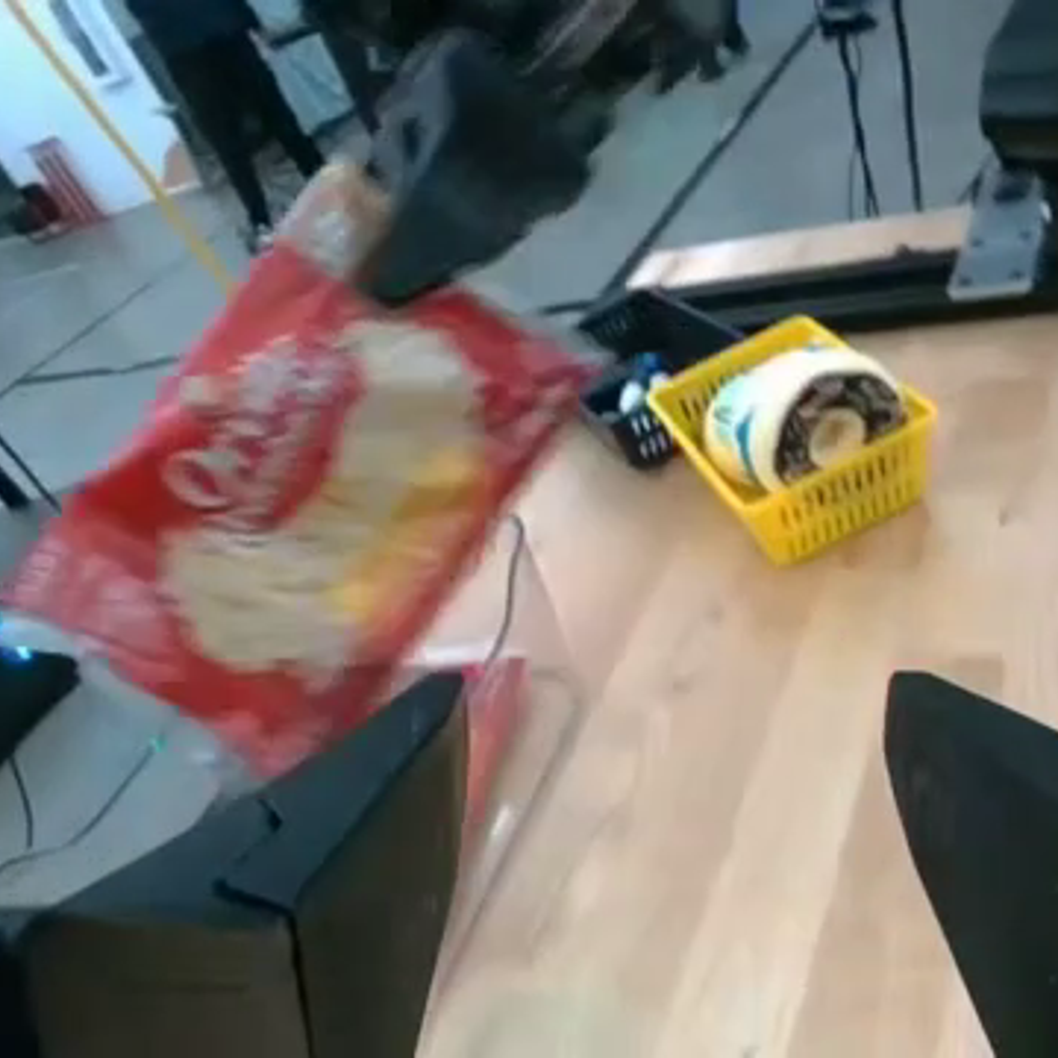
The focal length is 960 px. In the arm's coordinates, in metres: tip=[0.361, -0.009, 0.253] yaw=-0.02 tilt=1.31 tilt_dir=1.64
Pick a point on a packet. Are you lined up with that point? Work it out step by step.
Packet: at (301, 504)
Where the gripper would land if lowered vertically: below the picture
Gap right in the picture ≈ -0.118 m
Gap up in the picture ≈ 0.163 m
Picture right, in the arm's axes = (cos(yaw), sin(yaw)) = (cos(-0.02), sin(-0.02)) = (1.000, -0.020)
Picture up, in the arm's axes = (-sin(yaw), cos(yaw)) = (0.020, 1.000)
Move = gap right · picture right + gap up · picture up = -0.118 · (1.000, -0.020) + 0.163 · (0.020, 1.000) = (-0.115, 0.165) m
Goal = tip + move = (0.361, -0.009) + (-0.115, 0.165) = (0.246, 0.156) m
Distance to move = √((-0.115)² + 0.165²) = 0.201 m
Lined up (within 0.02 m)? 0.201 ≥ 0.02, so no
